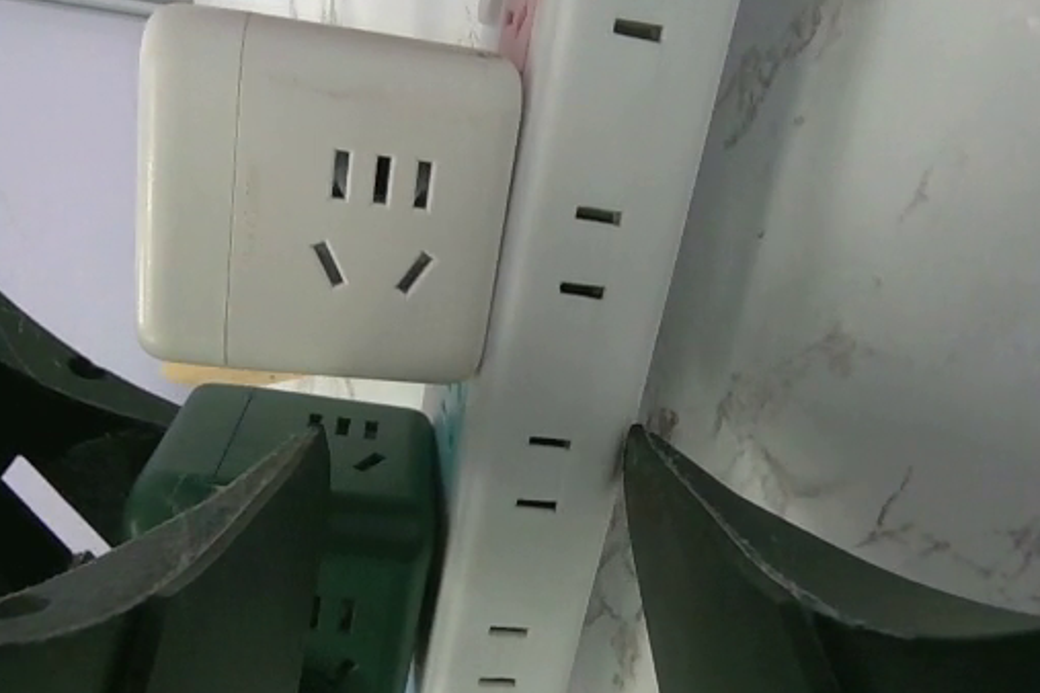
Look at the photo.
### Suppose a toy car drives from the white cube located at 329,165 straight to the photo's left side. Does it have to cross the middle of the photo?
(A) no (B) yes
A

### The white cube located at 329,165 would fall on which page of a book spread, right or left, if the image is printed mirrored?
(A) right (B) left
A

